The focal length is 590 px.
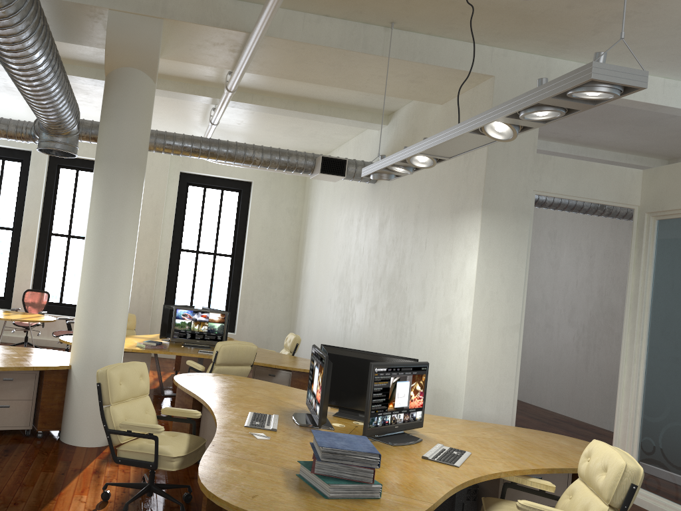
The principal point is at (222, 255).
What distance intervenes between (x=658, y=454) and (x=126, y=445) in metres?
5.22

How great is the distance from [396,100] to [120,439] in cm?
599

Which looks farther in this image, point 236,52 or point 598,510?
point 236,52

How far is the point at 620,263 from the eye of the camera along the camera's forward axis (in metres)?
10.0

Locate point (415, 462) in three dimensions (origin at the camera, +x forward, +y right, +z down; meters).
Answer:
(3.69, 1.20, 1.30)

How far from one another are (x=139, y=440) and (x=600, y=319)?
9.39 m

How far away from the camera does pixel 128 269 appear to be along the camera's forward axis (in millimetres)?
5853

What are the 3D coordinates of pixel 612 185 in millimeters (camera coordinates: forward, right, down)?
(6203, 4096, -731)

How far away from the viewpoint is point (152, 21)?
561 centimetres

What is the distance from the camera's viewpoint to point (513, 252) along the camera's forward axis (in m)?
6.03

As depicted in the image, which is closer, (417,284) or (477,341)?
(477,341)

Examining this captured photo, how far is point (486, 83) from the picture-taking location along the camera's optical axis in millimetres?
6186

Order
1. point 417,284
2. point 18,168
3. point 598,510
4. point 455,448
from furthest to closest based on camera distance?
1. point 18,168
2. point 417,284
3. point 455,448
4. point 598,510

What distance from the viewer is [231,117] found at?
977 centimetres

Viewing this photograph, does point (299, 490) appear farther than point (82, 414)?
No

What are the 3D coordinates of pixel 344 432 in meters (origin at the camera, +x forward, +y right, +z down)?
(4.29, 0.88, 1.28)

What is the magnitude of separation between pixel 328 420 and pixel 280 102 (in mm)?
5231

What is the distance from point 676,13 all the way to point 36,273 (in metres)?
10.8

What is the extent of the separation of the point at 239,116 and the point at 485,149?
178 inches

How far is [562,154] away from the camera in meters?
9.13

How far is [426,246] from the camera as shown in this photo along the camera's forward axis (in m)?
7.06

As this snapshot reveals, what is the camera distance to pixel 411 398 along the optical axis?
439 cm

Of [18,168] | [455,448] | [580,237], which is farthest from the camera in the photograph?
[18,168]
